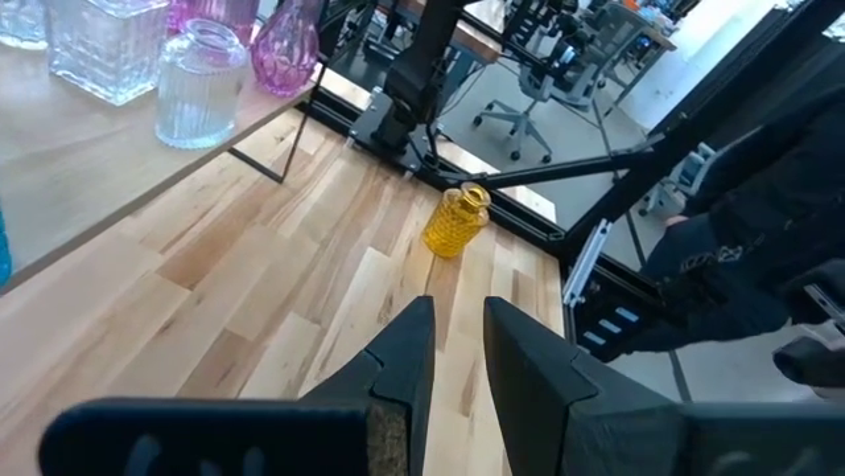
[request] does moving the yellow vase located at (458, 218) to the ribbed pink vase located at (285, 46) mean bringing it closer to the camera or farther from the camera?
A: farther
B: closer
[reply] B
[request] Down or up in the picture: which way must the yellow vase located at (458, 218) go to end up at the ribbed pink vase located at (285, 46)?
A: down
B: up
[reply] B
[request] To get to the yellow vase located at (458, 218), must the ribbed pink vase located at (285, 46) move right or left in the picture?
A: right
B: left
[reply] A
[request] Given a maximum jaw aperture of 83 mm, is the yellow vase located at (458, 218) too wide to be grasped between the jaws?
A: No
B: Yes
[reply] A
